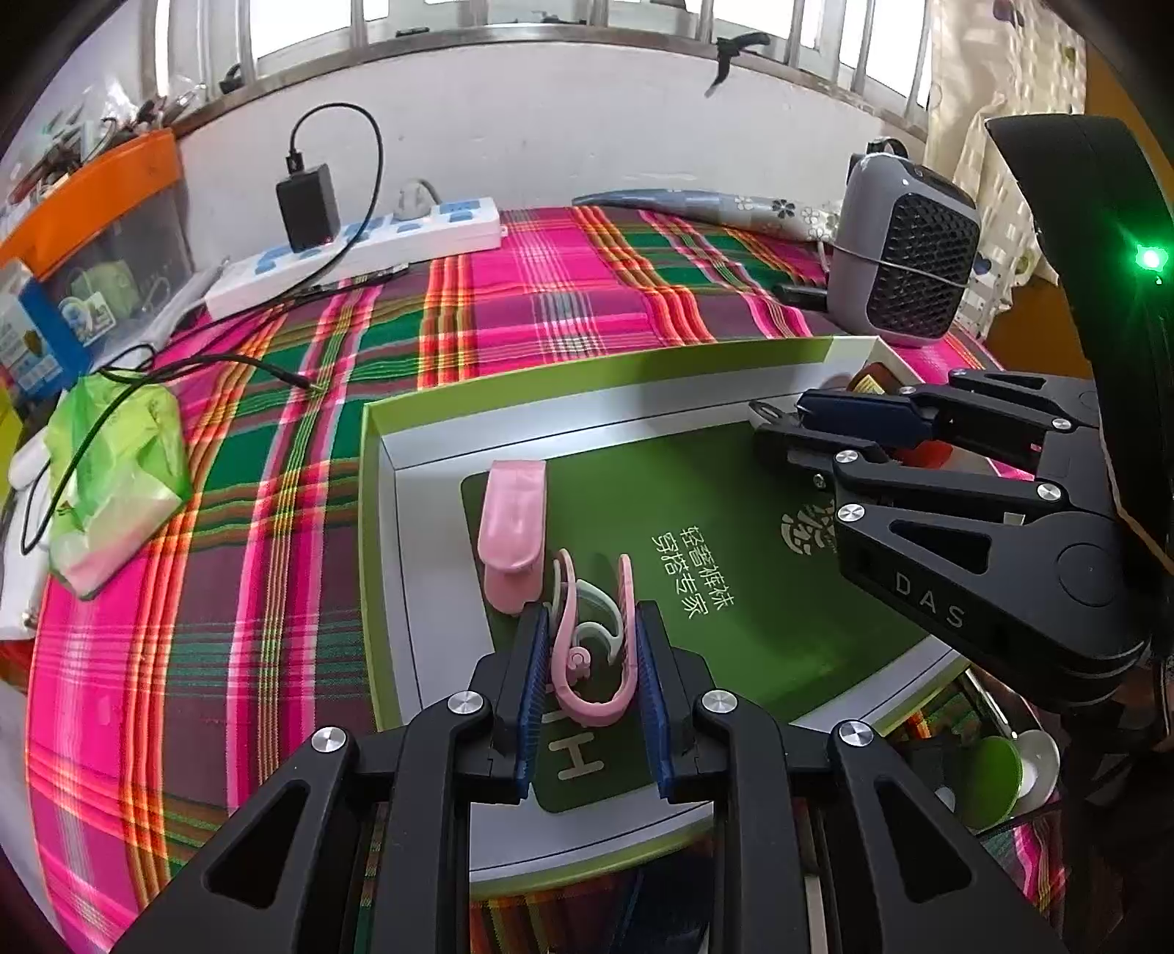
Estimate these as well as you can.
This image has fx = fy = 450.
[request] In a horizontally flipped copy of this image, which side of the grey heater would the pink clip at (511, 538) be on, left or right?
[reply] right
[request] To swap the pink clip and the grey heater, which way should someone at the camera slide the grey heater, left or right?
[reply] left
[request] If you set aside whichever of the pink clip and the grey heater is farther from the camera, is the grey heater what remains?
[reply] no
